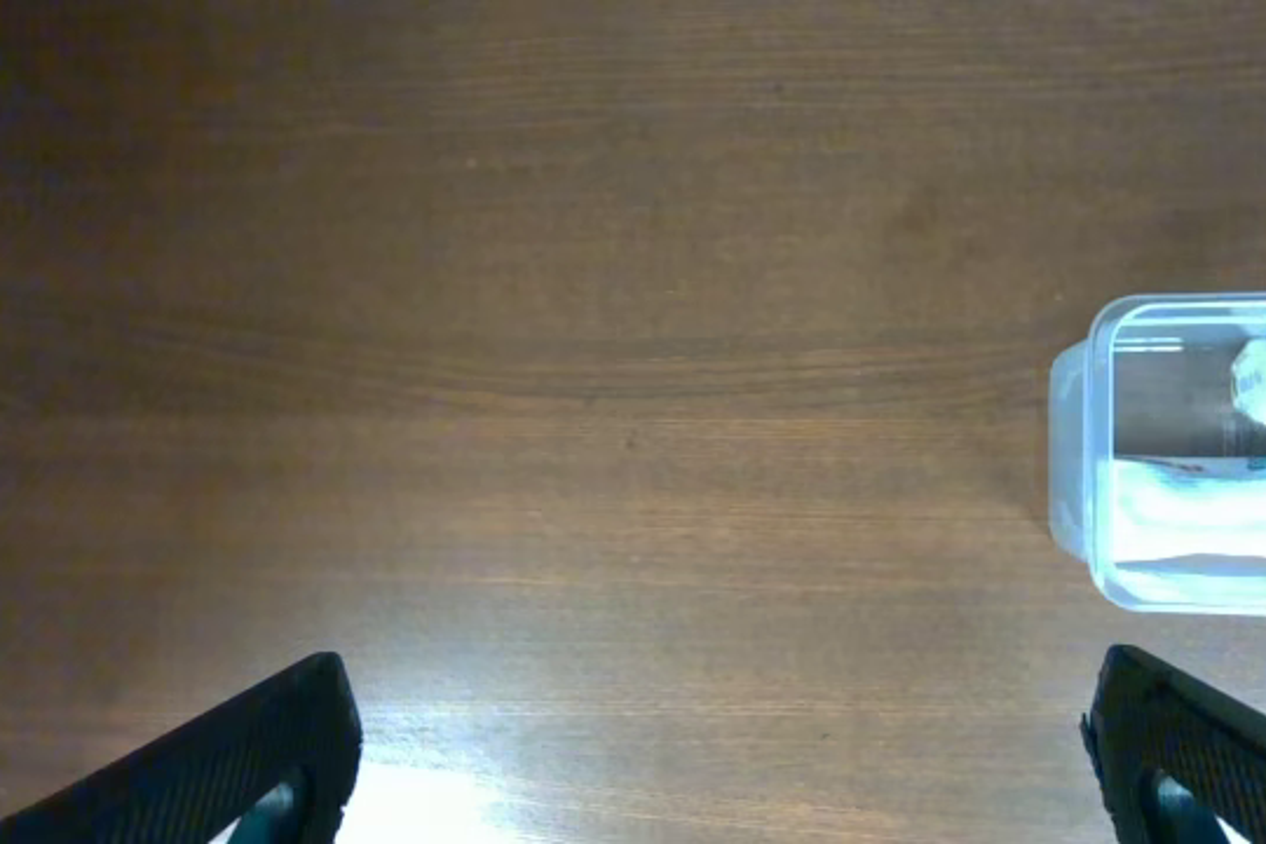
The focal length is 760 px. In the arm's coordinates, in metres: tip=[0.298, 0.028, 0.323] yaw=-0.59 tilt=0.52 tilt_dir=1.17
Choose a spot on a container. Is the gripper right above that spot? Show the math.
Container: at (1142, 383)
Going straight down, the gripper lands at: (795, 516)
Offset right in the picture ≈ 0.189 m
Offset up in the picture ≈ 0.074 m
Picture right, in the arm's axes = (cos(yaw), sin(yaw)) = (cos(-0.59), sin(-0.59)) = (0.831, -0.556)
Picture up, in the arm's axes = (-sin(yaw), cos(yaw)) = (0.556, 0.831)
Move = offset right · picture right + offset up · picture up = 0.189 · (0.831, -0.556) + 0.074 · (0.556, 0.831) = (0.198, -0.044) m
Target = tip + move = (0.298, 0.028) + (0.198, -0.044) = (0.496, -0.016) m
Distance to move = √(0.198² + (-0.044)²) = 0.203 m
Lined up (within 0.02 m)? 0.203 ≥ 0.02, so no
